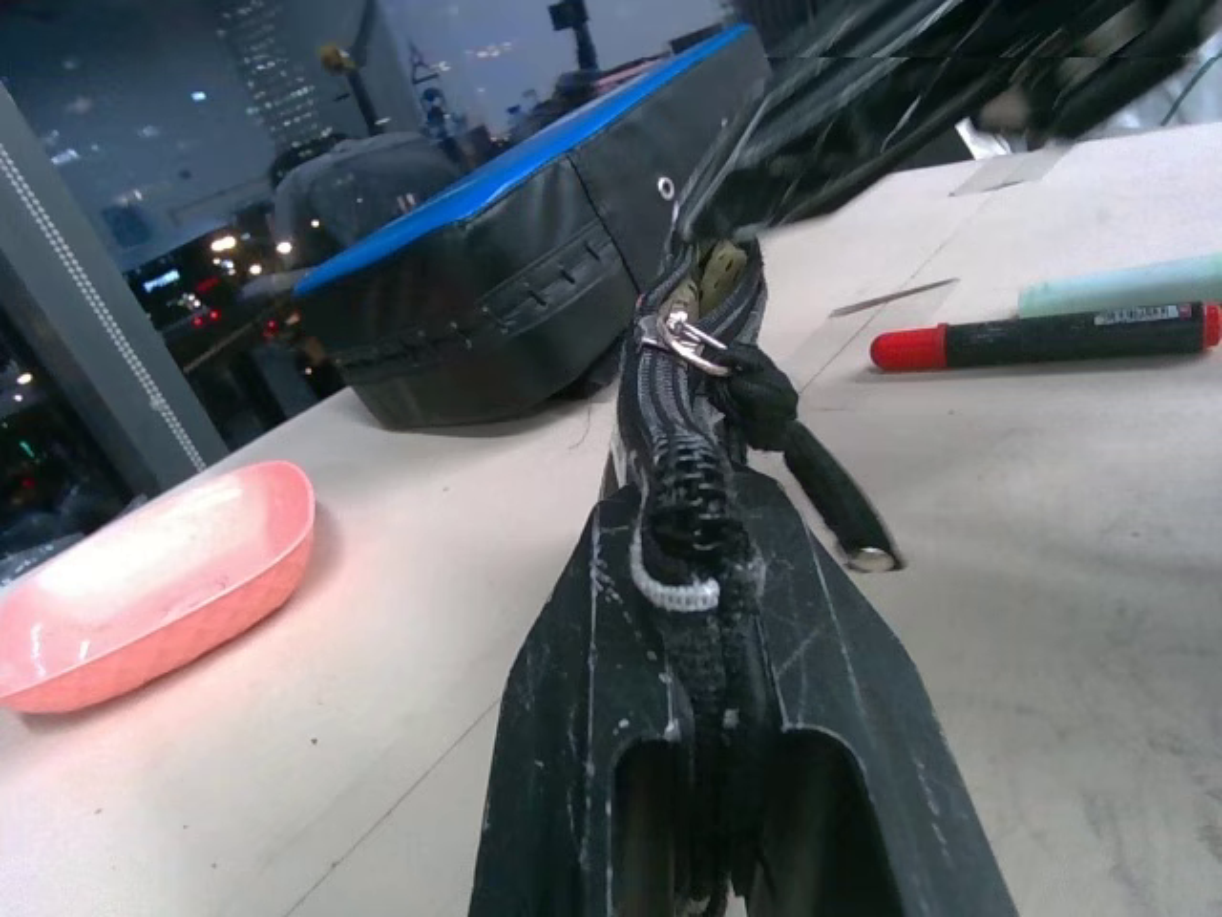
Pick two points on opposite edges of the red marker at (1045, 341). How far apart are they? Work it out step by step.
True size ≈ 1.9 cm
Edges: (1044, 316), (1047, 361)
Size in pixels = √((1047 - 1044)² + (361 - 316)²) = 45 px
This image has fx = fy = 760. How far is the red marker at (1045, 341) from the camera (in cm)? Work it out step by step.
Distance = focal length · true size / size in pixels = 760 · 1.9 / 45 = 32.1 cm
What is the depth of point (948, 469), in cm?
26.4
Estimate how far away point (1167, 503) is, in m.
0.213
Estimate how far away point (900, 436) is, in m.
0.295
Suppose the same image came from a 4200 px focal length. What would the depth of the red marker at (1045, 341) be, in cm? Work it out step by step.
Distance = focal length · true size / size in pixels = 4200 · 1.9 / 45 = 177.3 cm
